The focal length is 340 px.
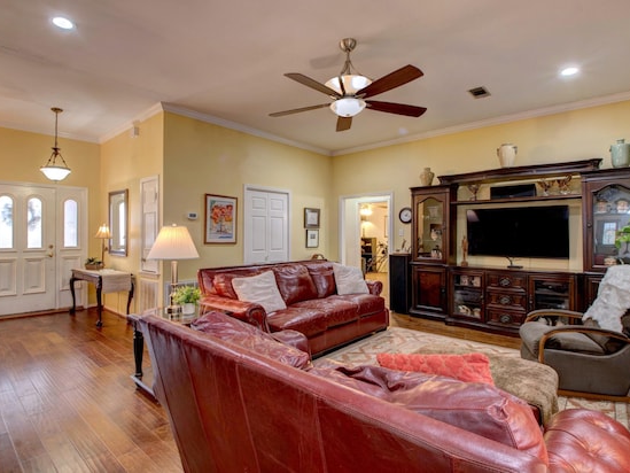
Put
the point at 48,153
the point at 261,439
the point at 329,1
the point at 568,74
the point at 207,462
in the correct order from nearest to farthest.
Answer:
the point at 261,439
the point at 207,462
the point at 329,1
the point at 568,74
the point at 48,153

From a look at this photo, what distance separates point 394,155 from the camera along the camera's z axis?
617 cm

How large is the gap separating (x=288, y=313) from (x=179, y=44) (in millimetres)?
2749

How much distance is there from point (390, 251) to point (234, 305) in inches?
139

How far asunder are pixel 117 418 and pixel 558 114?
5885mm

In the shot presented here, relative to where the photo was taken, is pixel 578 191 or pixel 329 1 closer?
pixel 329 1

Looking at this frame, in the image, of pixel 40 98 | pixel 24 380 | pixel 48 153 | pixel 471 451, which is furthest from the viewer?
pixel 48 153

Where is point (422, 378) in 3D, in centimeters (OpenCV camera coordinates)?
(32, 42, 102)

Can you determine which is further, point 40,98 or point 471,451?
point 40,98

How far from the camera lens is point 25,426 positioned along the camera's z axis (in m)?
2.36

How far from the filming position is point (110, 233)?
5784 millimetres

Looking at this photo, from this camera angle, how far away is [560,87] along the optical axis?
13.0 ft

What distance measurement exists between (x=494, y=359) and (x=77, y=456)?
104 inches

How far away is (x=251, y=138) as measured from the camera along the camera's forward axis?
561 cm

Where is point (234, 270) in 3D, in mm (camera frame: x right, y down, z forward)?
(-943, 399, 4032)

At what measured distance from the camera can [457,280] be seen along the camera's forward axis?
5.05 m

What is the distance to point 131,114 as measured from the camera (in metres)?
4.92

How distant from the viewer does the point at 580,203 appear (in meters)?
4.40

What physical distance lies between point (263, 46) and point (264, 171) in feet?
9.12

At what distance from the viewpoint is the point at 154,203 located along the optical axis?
4684 millimetres

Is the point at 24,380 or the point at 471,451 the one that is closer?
the point at 471,451

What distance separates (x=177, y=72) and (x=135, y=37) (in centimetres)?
67

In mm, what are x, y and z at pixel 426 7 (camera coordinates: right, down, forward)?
(839, -1723, 2576)
